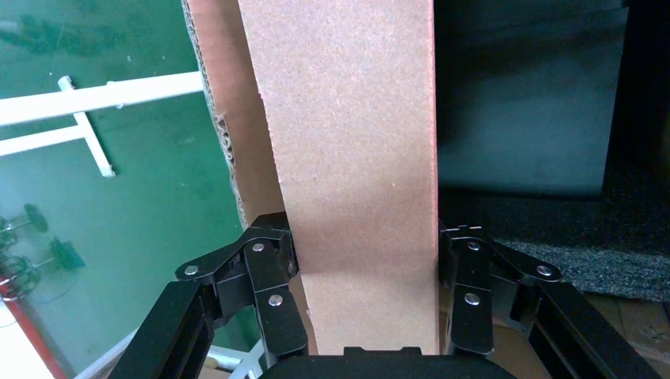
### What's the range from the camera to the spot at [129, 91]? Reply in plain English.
The spot at [129, 91] has a depth from the camera of 75.4 centimetres.

